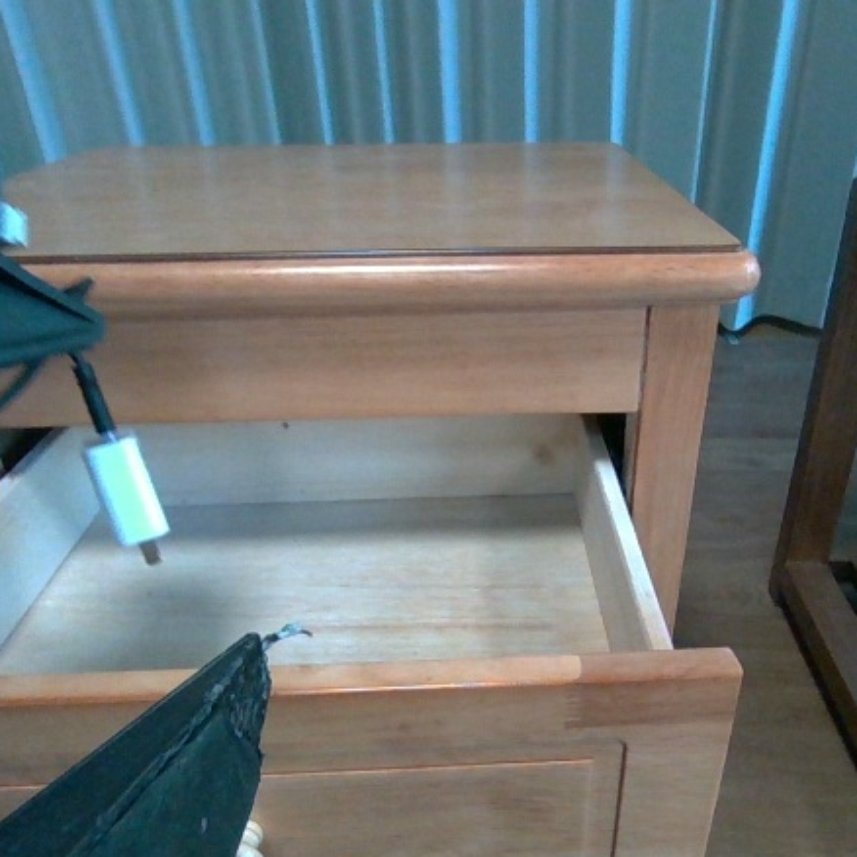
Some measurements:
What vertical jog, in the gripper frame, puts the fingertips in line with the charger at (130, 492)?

Down: 84 mm

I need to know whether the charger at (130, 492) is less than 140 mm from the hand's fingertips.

No

